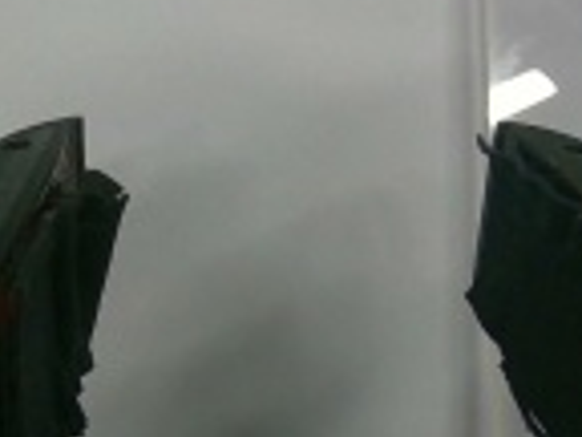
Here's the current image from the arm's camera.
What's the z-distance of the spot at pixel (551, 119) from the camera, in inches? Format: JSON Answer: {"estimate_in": 6.1}
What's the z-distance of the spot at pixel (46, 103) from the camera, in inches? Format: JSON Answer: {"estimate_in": 5.8}
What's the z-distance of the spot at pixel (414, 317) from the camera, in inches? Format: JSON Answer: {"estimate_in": 5.3}
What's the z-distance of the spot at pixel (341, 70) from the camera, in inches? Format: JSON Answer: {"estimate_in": 6.1}
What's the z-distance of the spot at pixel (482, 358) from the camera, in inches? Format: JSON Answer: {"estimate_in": 5.3}
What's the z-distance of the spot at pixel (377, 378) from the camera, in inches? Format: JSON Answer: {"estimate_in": 5.2}
